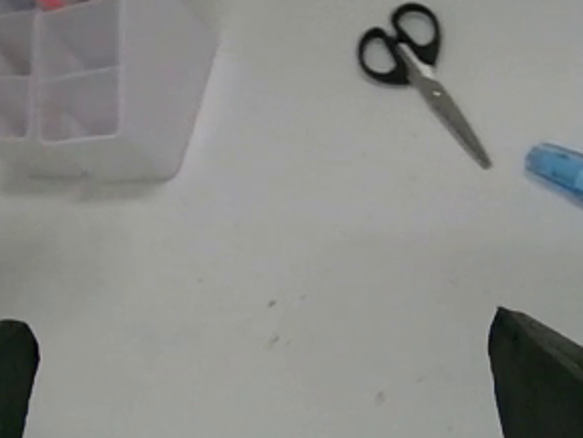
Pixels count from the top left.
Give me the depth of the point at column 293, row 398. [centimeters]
50.0 centimeters
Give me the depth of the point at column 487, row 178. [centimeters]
49.9 centimeters
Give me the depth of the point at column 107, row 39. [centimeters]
64.8 centimeters
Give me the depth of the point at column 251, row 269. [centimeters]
56.4 centimeters
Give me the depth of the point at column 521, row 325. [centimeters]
13.3 centimeters
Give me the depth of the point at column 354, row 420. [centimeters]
47.3 centimeters
